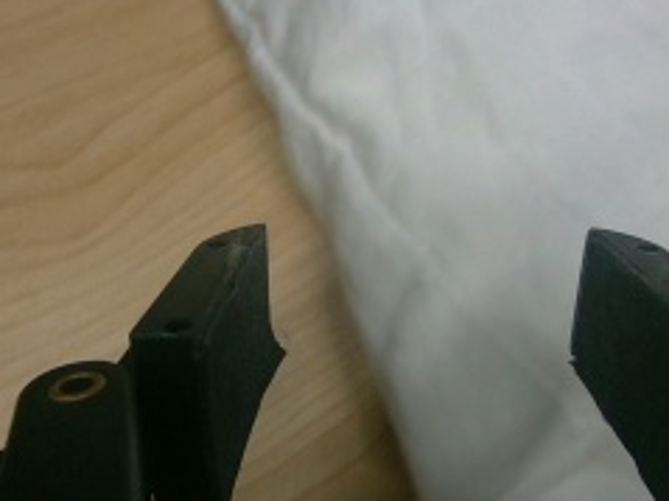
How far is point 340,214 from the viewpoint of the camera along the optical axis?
15.7 cm

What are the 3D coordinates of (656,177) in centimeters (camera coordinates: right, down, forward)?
(8.8, -2.0, 16.0)

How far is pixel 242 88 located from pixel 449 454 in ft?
0.380

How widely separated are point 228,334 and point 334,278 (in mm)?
74

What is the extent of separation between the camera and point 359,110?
0.557 ft

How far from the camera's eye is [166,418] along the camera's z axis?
0.242ft

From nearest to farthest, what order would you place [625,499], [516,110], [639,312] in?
[639,312], [625,499], [516,110]

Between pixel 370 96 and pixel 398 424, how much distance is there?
91mm

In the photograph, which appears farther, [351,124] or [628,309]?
[351,124]

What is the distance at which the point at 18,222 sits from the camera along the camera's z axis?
0.162 metres

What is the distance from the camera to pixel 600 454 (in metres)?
0.128

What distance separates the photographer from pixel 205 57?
18.6 cm

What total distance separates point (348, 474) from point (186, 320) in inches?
2.87

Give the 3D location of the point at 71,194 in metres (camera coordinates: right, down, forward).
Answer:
(-0.069, -0.015, 0.164)

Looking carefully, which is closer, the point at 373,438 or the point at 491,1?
the point at 373,438

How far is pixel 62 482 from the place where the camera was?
0.183 ft

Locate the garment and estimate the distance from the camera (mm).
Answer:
[463,160], 161 mm

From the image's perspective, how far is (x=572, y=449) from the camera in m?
0.130
